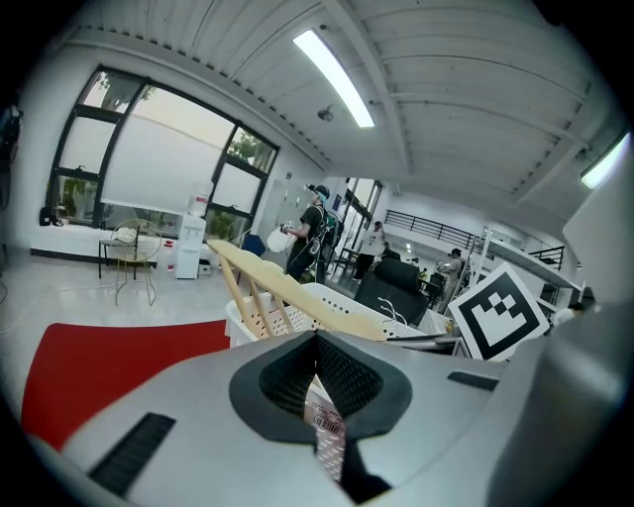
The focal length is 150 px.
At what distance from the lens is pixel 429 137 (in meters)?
1.436

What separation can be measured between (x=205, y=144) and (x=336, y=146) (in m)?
2.344

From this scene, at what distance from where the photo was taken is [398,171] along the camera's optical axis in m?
2.408

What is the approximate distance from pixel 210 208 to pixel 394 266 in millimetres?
2849

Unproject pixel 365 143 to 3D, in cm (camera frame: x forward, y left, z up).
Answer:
(218.5, -84.1, 195.7)

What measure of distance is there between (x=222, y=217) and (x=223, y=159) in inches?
40.08

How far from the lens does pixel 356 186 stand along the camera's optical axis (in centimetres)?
444.3

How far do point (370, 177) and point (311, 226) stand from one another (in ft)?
6.979

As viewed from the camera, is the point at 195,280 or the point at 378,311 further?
the point at 195,280

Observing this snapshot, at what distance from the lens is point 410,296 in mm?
887

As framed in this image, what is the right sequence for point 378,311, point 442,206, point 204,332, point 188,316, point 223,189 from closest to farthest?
point 204,332, point 378,311, point 188,316, point 223,189, point 442,206

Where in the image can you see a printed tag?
[327, 423]

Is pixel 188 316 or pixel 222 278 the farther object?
pixel 222 278

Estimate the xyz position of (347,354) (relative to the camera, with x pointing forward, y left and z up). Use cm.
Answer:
(7.5, -1.7, -5.5)

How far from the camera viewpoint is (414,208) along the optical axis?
4.054m

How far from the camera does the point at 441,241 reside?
3.588 meters

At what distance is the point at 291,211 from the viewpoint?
2.636m

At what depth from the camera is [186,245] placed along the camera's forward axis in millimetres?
1600
